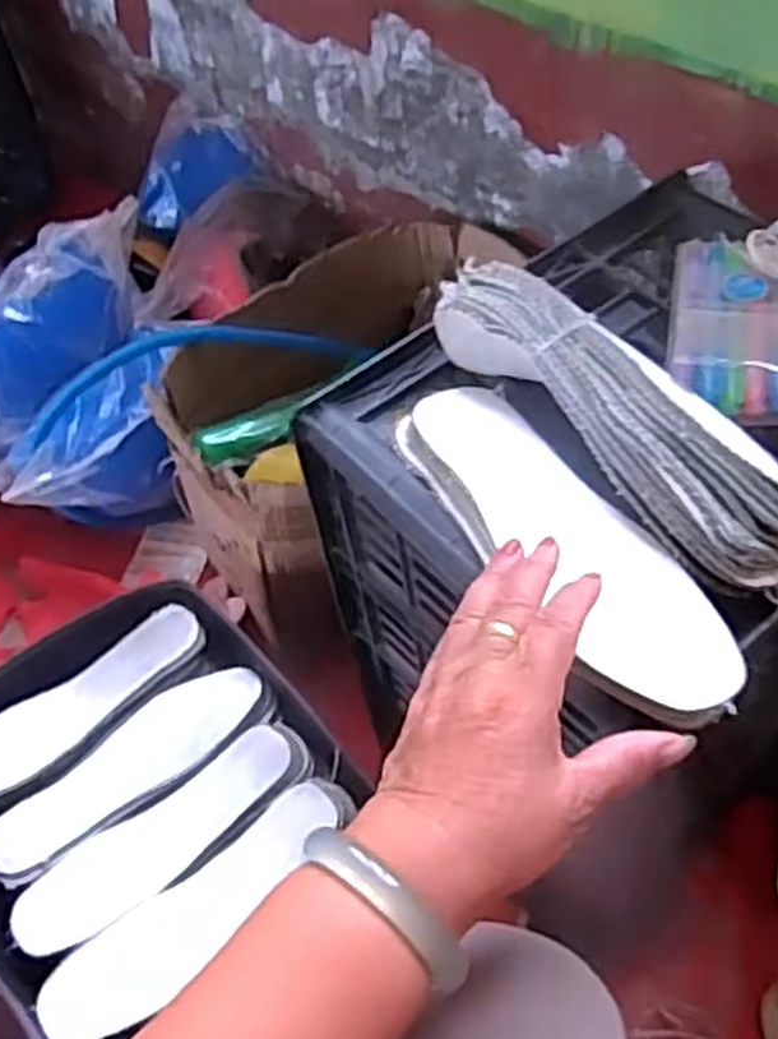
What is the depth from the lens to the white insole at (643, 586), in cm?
47.9
